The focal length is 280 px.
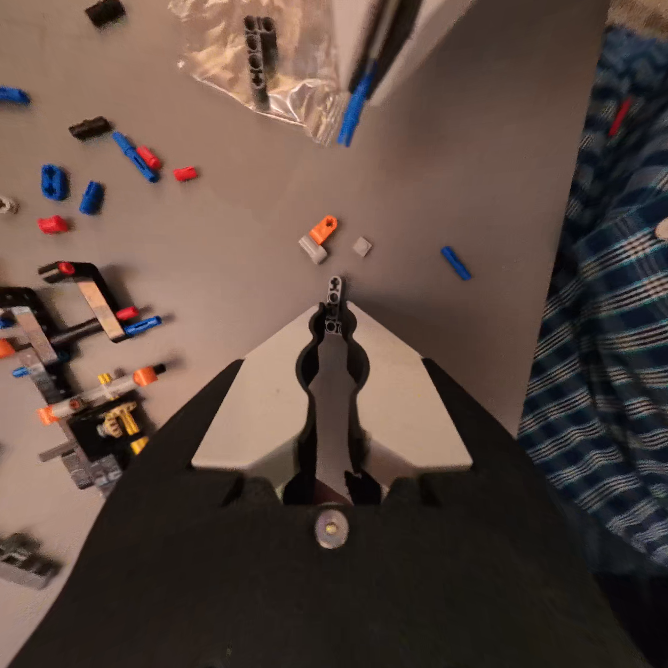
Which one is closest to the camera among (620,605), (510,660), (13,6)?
(510,660)

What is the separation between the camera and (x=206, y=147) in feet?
0.467

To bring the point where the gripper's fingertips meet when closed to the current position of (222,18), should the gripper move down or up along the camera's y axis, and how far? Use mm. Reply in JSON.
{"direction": "up", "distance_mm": 137}

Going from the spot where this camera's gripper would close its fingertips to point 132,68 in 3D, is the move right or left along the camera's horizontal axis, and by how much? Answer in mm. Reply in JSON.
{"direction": "left", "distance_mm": 96}

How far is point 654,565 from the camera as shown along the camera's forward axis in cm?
20.6

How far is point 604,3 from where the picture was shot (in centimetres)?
16.3

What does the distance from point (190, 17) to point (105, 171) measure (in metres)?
0.084

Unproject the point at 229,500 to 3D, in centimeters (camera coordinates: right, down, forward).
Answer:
(-2.2, 3.5, 5.8)

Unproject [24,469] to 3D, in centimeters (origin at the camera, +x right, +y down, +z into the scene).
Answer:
(-16.1, 7.1, 14.6)

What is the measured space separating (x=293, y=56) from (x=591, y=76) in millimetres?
177

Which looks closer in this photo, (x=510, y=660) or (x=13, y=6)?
(x=510, y=660)

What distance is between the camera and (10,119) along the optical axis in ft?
0.423

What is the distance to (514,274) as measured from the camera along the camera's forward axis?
0.577 feet

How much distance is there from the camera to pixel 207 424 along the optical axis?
0.237 feet

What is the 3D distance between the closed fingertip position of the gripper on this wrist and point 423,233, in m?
0.069

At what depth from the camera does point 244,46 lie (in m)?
0.138

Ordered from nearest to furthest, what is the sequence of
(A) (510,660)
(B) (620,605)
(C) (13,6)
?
(A) (510,660) < (C) (13,6) < (B) (620,605)

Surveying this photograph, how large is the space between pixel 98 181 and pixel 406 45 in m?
0.148

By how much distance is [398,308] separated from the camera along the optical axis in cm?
16.8

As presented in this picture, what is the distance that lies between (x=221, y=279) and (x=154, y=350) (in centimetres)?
5.2

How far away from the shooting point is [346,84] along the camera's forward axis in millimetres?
86

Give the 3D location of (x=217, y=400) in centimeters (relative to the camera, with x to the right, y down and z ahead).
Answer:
(-3.3, 1.9, 7.9)

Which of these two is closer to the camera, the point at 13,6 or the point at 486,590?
the point at 486,590

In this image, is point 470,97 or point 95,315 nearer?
point 95,315

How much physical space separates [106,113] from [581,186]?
29.1 centimetres

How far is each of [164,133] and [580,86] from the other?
0.238 metres

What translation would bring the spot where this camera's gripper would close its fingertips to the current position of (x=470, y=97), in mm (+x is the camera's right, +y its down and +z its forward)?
(77, -118, 7)
